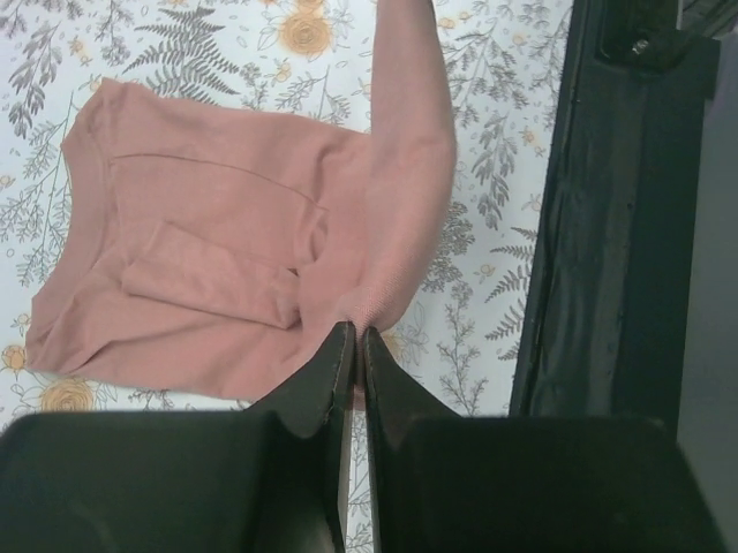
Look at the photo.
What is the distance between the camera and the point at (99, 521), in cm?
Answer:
2.9 centimeters
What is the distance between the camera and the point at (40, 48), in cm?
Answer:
38.8 centimeters
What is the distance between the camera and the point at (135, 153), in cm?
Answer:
37.6 centimeters
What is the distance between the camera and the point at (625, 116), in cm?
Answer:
40.6 centimeters
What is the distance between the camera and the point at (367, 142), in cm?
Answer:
38.8 centimeters
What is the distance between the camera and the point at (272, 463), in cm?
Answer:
3.4 centimeters
